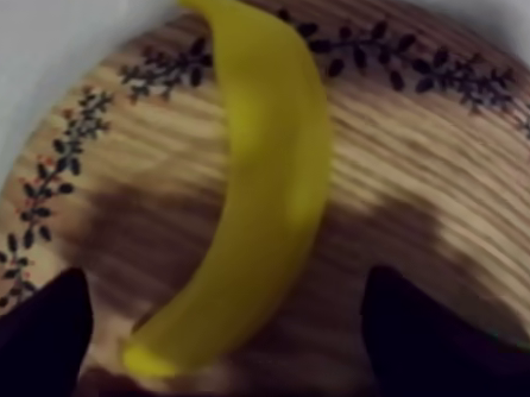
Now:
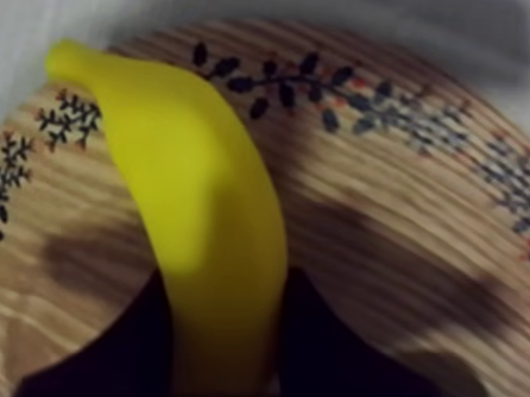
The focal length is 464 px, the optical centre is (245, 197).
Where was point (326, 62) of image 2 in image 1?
[393, 30]
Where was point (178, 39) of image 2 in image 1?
[262, 4]
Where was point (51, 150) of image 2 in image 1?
[133, 103]
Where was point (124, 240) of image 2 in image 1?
[200, 190]
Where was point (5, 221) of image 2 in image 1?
[76, 174]
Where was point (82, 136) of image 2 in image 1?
[166, 89]
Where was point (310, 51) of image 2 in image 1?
[379, 20]
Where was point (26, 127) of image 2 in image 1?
[108, 82]
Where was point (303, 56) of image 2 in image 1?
[373, 24]
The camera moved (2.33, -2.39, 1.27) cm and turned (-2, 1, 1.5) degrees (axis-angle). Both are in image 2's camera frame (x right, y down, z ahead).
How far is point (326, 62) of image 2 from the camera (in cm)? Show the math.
In image 1: (393, 30)
Lens distortion: too large to triangulate
Depth by eye ~ 13.6 cm
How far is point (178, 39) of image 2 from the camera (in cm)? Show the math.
In image 1: (262, 4)
Lens distortion: too large to triangulate
Depth by eye ~ 14.3 cm
